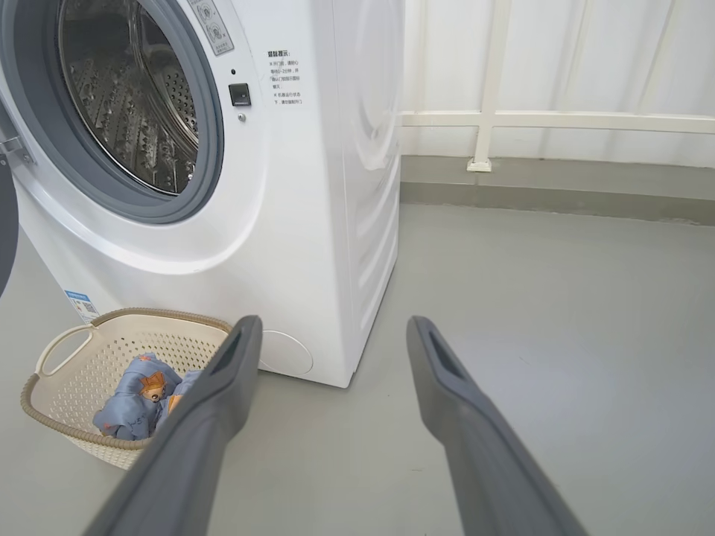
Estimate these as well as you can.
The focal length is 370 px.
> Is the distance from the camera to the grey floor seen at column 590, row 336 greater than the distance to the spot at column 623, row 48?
no
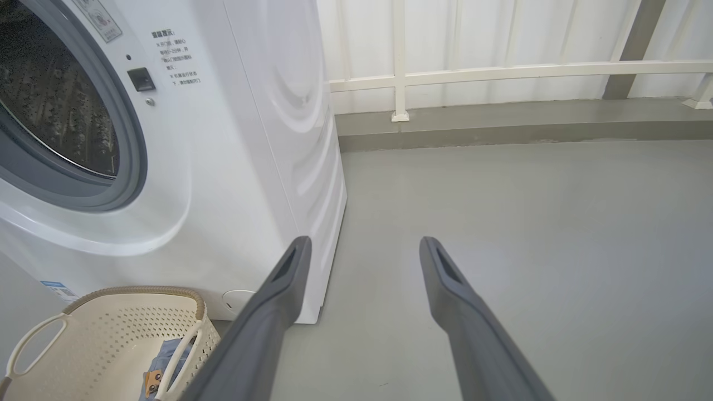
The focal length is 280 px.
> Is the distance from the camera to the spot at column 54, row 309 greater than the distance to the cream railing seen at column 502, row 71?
no
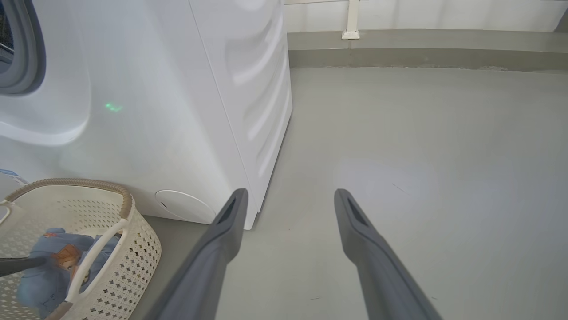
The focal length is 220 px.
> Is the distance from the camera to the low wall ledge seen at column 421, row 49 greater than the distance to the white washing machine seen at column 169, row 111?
yes
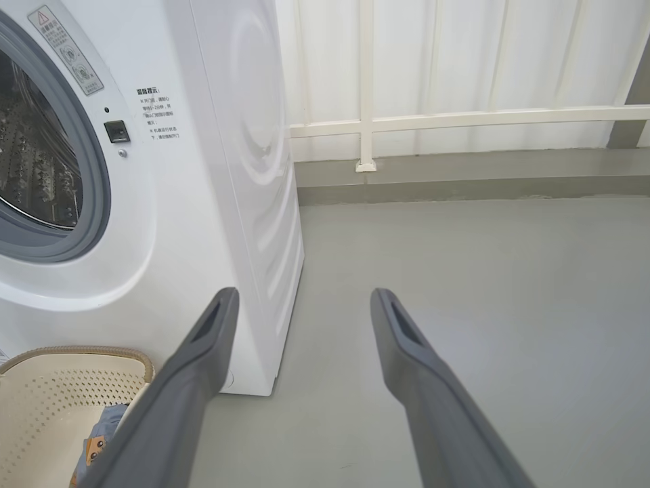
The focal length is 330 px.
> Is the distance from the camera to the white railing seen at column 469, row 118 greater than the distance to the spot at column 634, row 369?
yes
